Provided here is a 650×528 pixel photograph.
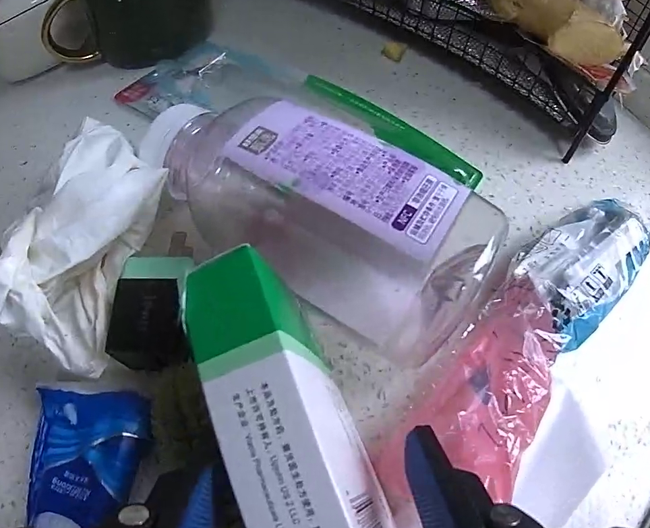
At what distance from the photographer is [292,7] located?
291 millimetres

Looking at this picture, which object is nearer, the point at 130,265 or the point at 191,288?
the point at 191,288

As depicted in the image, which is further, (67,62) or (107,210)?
(67,62)

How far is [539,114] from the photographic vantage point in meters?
0.247

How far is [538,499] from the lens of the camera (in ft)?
0.429

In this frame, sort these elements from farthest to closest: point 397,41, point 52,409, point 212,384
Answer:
point 397,41, point 52,409, point 212,384

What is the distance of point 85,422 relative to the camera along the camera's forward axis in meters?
0.114

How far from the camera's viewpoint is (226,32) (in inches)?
10.44

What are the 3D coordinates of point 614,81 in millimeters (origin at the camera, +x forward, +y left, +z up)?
(174, -162, 113)

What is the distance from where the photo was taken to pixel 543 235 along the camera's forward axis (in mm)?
178

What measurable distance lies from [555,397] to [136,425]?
0.170 m

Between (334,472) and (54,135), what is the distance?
0.257 m

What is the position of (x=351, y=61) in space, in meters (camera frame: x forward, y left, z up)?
(0.252, -0.018, 0.138)

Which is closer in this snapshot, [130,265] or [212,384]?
[212,384]

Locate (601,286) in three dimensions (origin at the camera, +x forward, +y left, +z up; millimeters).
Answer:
(160, -129, -5)

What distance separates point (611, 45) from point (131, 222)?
0.877ft

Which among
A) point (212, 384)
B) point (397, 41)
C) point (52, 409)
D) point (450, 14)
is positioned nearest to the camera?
point (212, 384)

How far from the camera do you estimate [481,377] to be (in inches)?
5.29

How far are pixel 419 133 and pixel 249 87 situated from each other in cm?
10.6

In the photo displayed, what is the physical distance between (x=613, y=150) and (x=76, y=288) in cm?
33.7

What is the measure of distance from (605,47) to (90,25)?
327 millimetres

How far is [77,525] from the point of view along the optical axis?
0.096 meters

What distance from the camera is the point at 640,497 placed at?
0.131m
